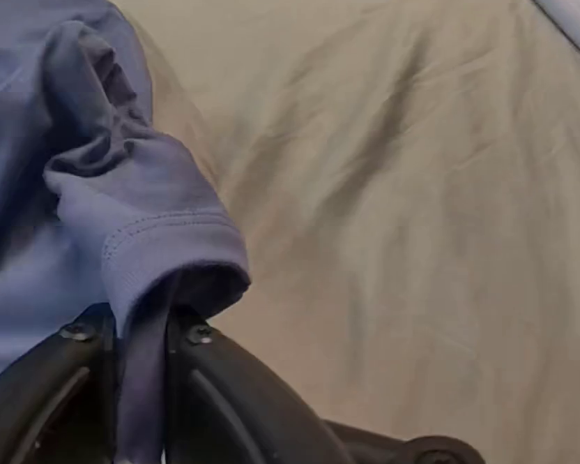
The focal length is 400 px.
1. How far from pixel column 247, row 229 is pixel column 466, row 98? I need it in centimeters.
Roughly 15.4 cm
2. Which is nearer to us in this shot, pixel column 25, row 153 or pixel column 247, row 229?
Pixel column 25, row 153
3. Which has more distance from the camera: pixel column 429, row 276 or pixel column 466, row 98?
Pixel column 466, row 98
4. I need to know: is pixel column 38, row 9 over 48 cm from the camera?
No
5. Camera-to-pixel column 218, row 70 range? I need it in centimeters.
Roughly 21.5 cm
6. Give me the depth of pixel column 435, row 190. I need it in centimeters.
Roughly 19.3 cm
